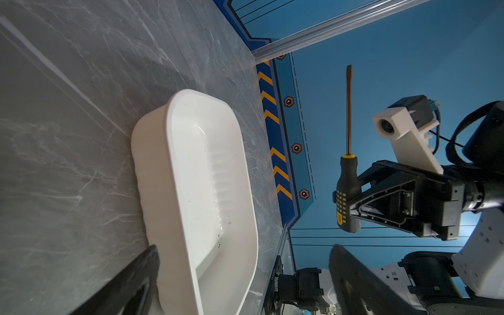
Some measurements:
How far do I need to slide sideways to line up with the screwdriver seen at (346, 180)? right by 126mm
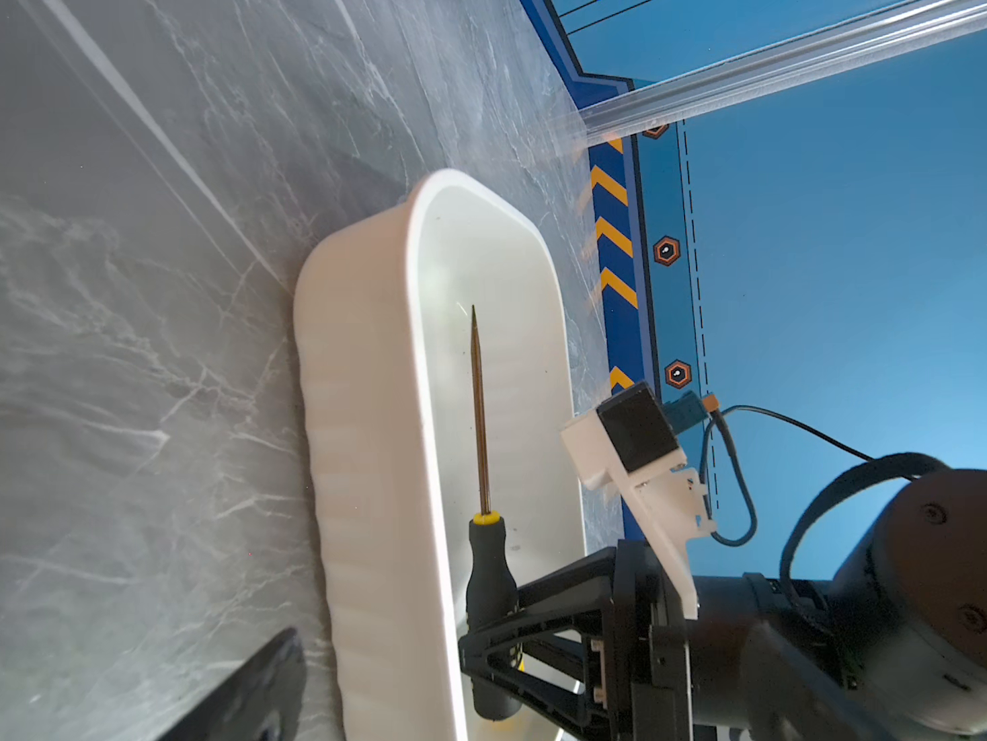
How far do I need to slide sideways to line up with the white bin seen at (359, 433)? left by 57mm
